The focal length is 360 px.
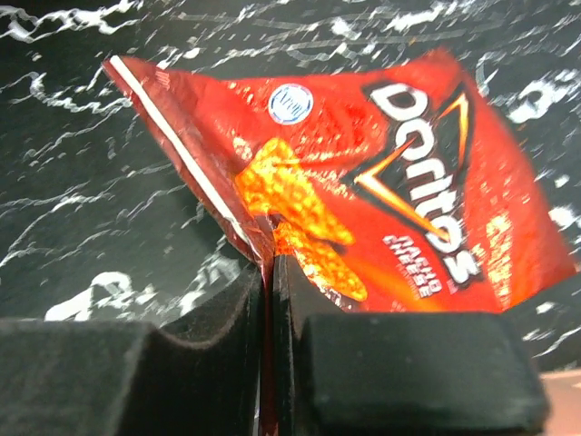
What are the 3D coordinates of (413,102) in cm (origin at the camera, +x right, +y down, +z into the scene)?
(7.8, -7.6, 22.8)

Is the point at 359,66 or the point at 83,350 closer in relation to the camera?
the point at 83,350

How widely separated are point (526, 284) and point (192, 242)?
0.20 metres

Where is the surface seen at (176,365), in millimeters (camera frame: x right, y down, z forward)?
(-15, 19, 46)

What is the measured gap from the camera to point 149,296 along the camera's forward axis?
20.6 centimetres

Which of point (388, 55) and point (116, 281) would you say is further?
point (388, 55)

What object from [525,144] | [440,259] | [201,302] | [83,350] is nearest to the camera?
[83,350]

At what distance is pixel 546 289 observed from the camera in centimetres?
22.8

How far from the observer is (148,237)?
0.21 m

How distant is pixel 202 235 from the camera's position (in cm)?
21.7

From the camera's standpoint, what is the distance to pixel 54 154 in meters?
0.22

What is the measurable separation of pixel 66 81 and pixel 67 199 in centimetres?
8.2

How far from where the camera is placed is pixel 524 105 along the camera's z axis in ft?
0.85

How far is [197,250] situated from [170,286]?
2.6 cm

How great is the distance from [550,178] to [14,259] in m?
0.35

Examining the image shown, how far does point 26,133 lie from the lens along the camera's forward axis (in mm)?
222

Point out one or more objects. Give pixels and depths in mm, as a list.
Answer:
- red-brown chip bag (390, 182): 207 mm

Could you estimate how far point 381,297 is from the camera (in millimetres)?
179
